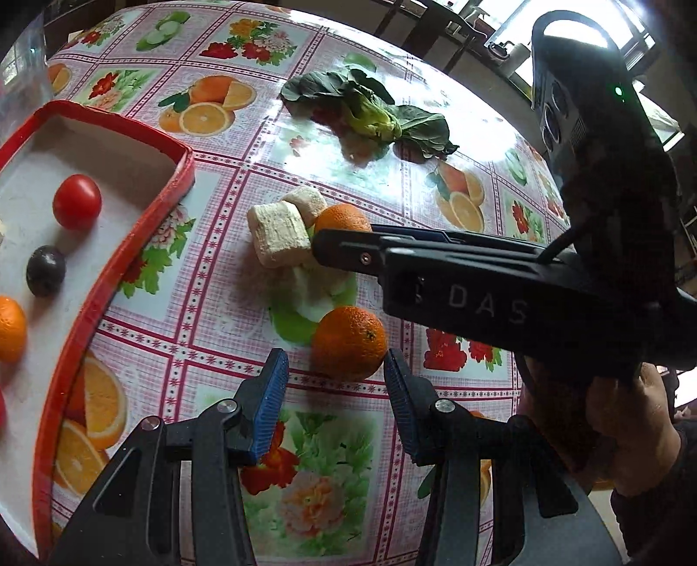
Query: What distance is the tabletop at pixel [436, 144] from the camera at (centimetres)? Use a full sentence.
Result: The depth of the tabletop at pixel [436, 144] is 23.2 cm.
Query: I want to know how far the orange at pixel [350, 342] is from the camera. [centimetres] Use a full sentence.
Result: From where the picture was taken, the orange at pixel [350, 342] is about 11.9 cm away.
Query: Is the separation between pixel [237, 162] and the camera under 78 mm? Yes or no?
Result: no
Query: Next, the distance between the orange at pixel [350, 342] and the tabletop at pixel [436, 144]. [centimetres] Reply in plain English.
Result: Straight-line distance, the orange at pixel [350, 342] to the tabletop at pixel [436, 144]: 22.6 cm.
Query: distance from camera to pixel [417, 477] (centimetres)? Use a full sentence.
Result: From the lens, pixel [417, 477] is about 12.9 cm away.
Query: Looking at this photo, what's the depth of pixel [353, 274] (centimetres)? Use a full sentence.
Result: The distance from the camera to pixel [353, 274] is 16.2 cm.
